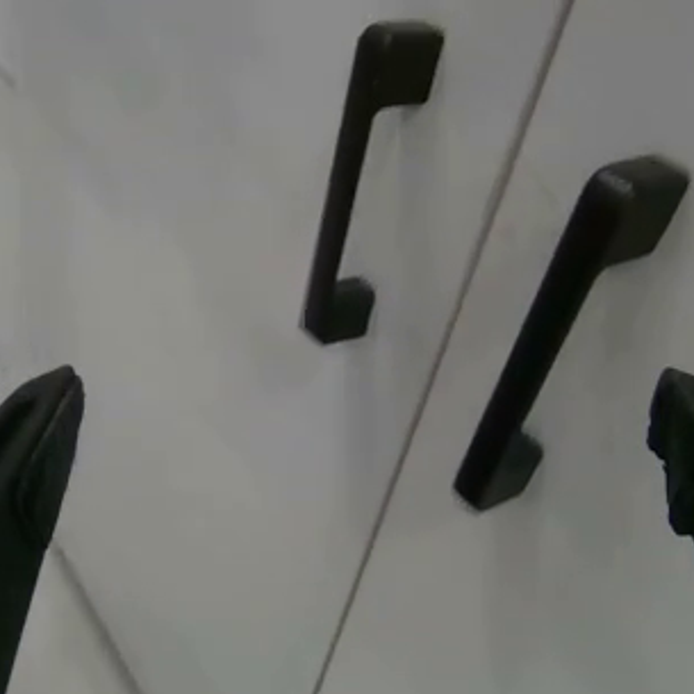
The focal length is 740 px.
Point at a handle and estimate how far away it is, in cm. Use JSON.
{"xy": [633, 192], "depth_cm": 13.4}
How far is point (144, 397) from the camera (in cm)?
42.3
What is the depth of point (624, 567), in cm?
17.9
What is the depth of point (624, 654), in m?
0.19
